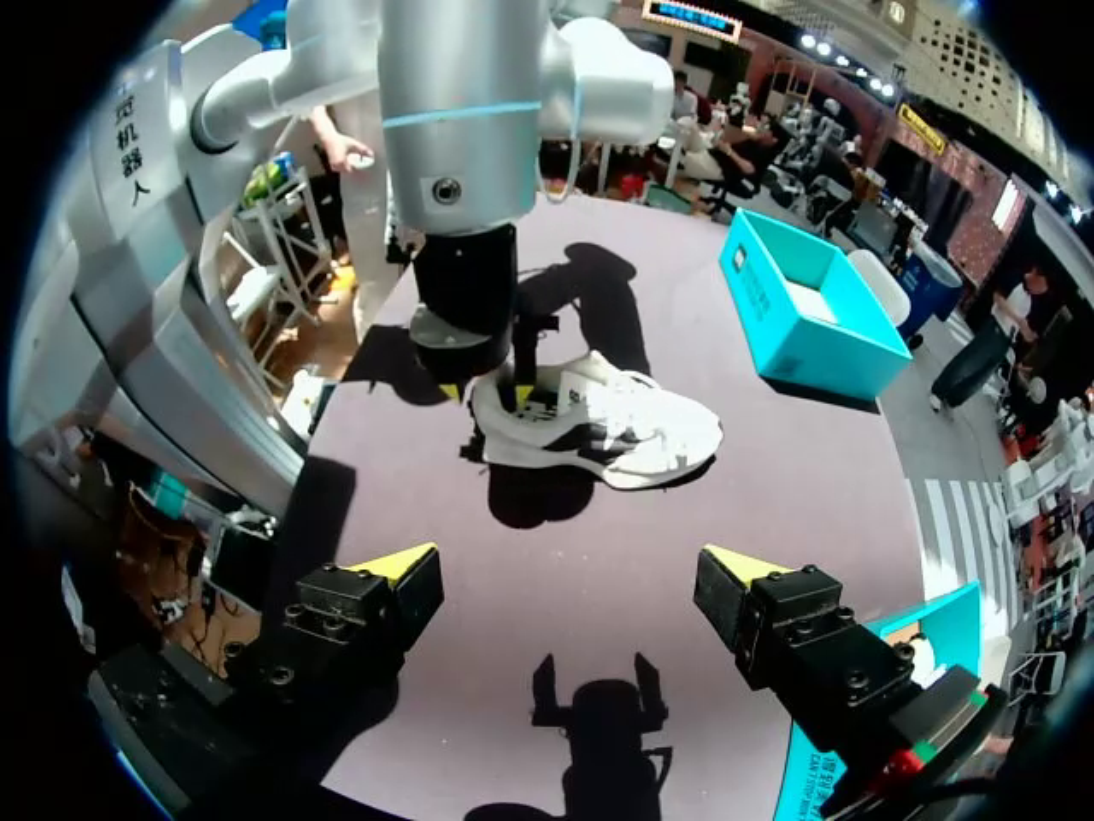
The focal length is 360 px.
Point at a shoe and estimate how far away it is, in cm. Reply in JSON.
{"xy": [605, 419], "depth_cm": 35.4}
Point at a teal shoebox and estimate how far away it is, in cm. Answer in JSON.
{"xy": [817, 329], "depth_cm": 42.7}
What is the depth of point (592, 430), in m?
0.360
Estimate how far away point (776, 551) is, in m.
0.377
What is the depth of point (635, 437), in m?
0.374
